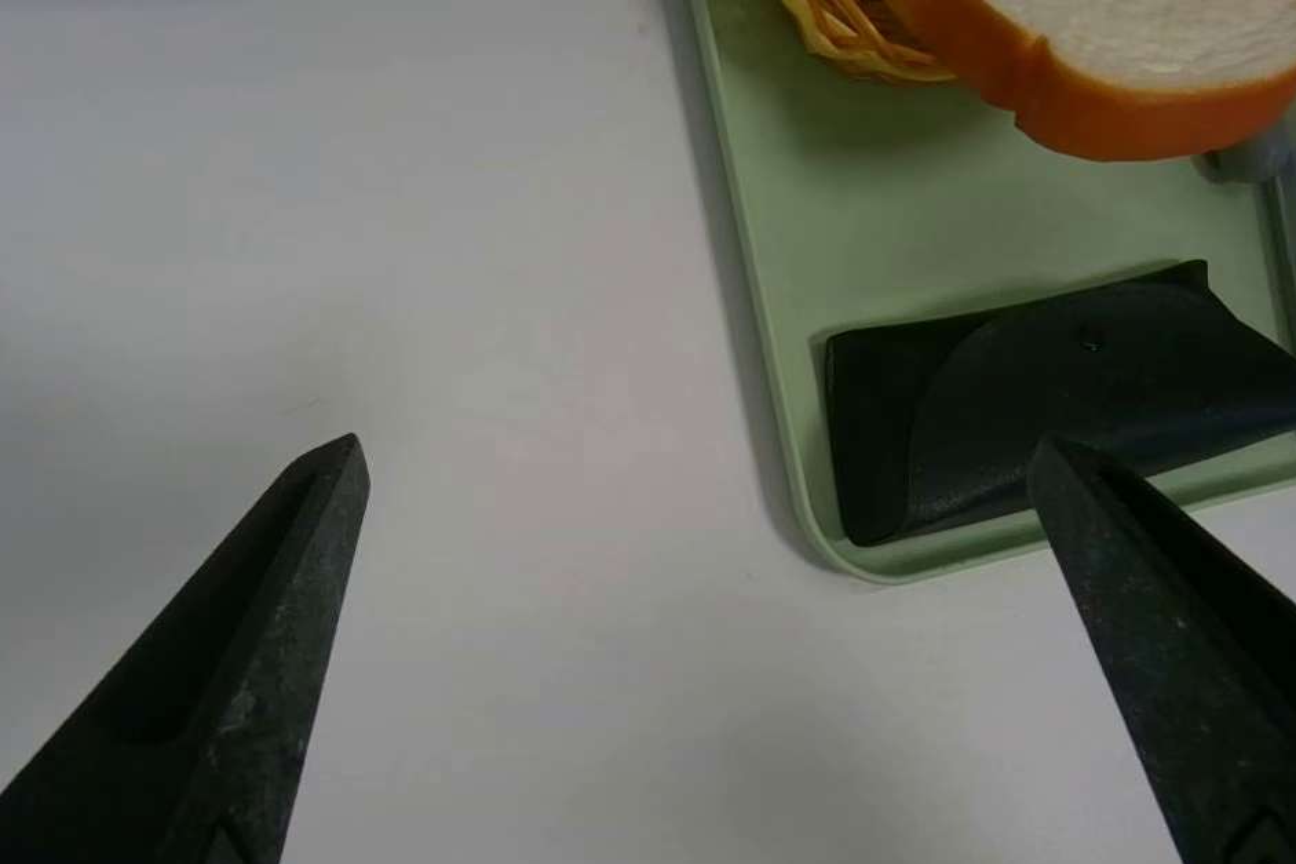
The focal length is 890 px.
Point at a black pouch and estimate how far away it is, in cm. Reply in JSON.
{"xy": [1054, 393], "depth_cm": 28.4}
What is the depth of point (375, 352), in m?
0.277
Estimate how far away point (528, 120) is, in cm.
29.1
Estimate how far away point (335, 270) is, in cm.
27.6
